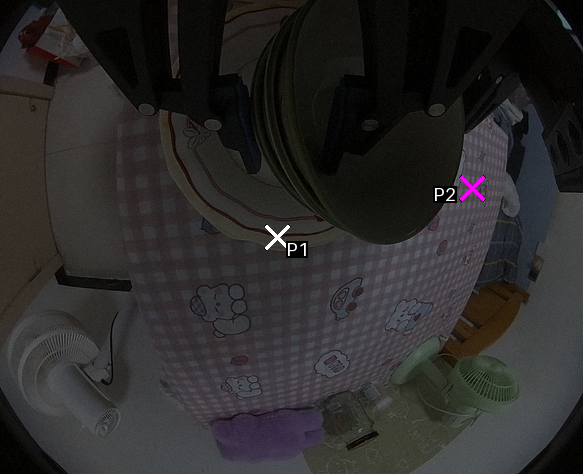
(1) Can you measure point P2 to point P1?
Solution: The distance separating point P2 and point P1 is roughly 37.8 centimetres.
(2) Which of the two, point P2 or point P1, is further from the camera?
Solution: Of point P2 and point P1, the more remote from the camera is point P2.
